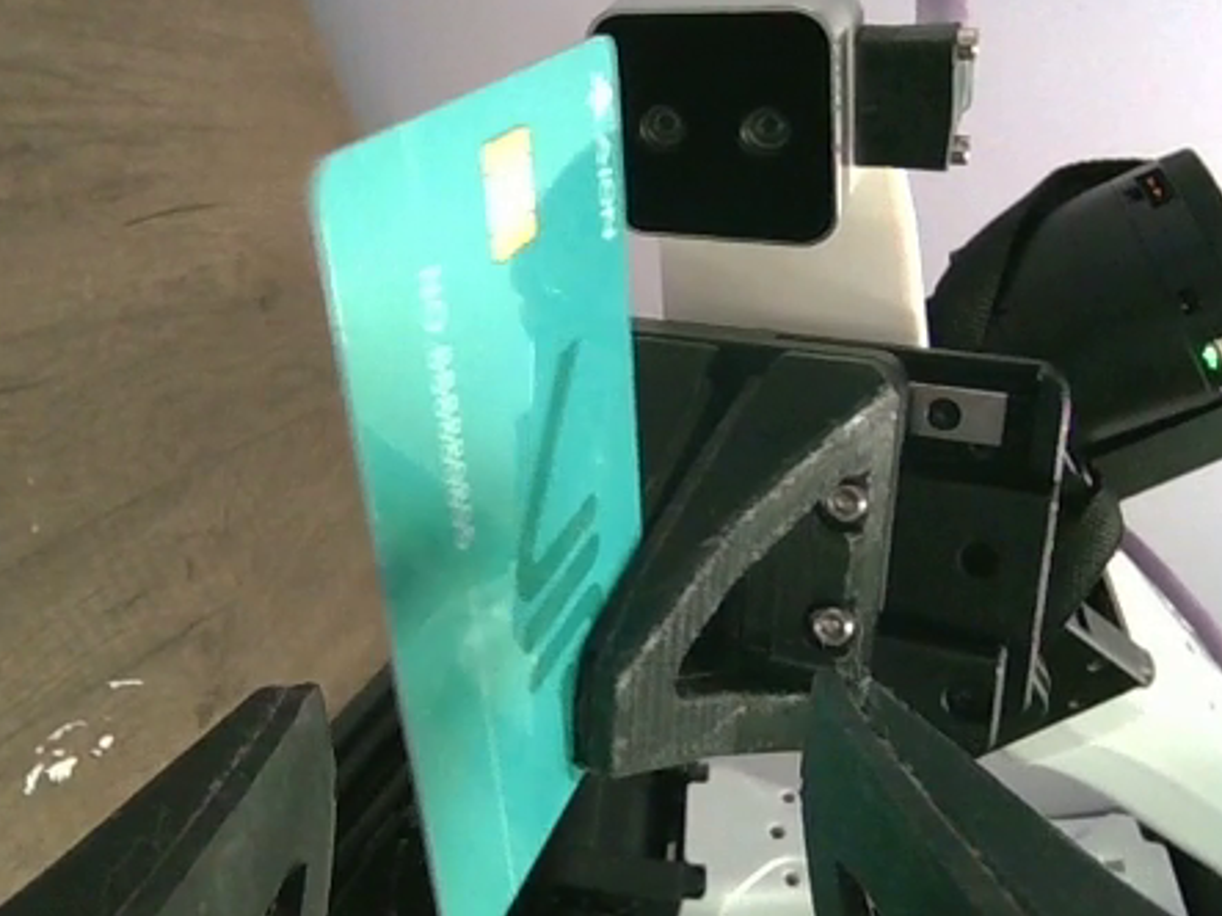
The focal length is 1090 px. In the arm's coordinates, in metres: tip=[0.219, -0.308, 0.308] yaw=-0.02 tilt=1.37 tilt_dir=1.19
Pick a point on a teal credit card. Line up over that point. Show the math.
Teal credit card: at (484, 509)
Going straight down, the gripper lands at: (442, 774)
Gap right in the image ≈ -0.010 m (as if seen from straight overhead; perspective puts the point's pixel right of the landing spot)
Gap up in the image ≈ 0.020 m
Image right, in the arm's axes = (cos(yaw), sin(yaw)) = (cos(-0.02), sin(-0.02)) = (1.000, -0.020)
Image up, in the arm's axes = (-sin(yaw), cos(yaw)) = (0.020, 1.000)
Move = gap right × image right + gap up × image up = -0.010 × (1.000, -0.020) + 0.020 × (0.020, 1.000) = (-0.010, 0.020) m
Target = tip + move = (0.219, -0.308) + (-0.010, 0.020) = (0.209, -0.288) m
Length of the move = √((-0.010)² + 0.020²) = 0.022 m
Lined up to begin with (within 0.02 m)? 0.022 ≥ 0.02, so no
